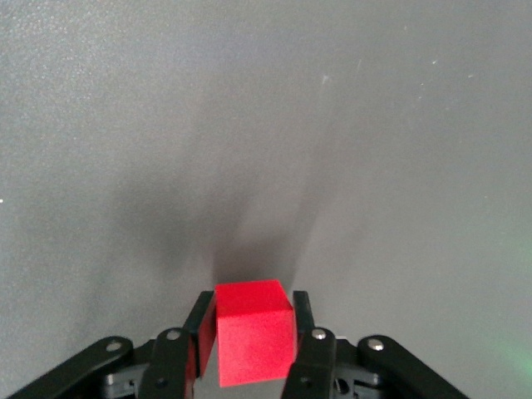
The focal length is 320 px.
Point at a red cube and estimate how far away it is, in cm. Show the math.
Position in the image: (255, 320)
Endpoints: (254, 281), (258, 381)
Size in pixels = √((258 − 254)² + (381 − 281)²) = 100 px
Physical size ≈ 4.6 cm
Depth = focal length × physical size / size in pixels = 320 × 4.6 / 100 = 14.7 cm
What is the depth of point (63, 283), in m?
0.15
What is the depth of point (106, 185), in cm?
14.8
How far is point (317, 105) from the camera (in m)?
0.18
